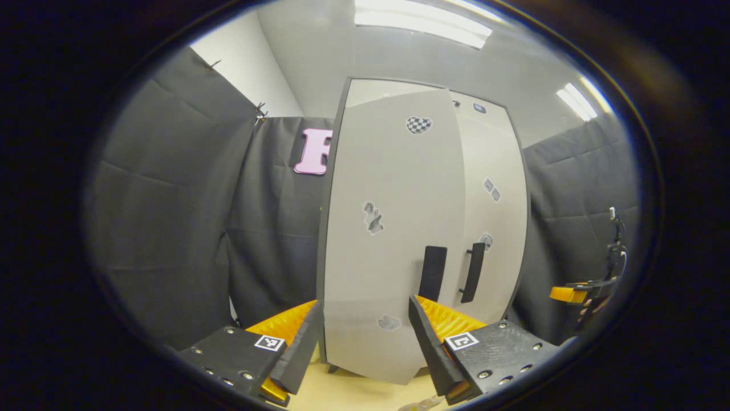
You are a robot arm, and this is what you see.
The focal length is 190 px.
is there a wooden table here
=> No.
